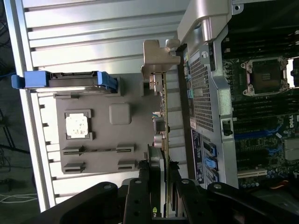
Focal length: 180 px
**Question:** Answer this for the image: the spot at (242, 58) closer to the camera than the spot at (194, 89)? Return a boolean.
**Answer:** False

**Question:** How much more distant than the spot at (242, 101) is the spot at (10, 175)?
**Answer:** 89.5 centimetres.

**Question:** Judging from the image, how far is the spot at (242, 58) from the spot at (76, 107)?
**Answer:** 35.5 centimetres.

**Question:** Say the depth of the spot at (263, 136).
**Answer:** 38.2 centimetres.

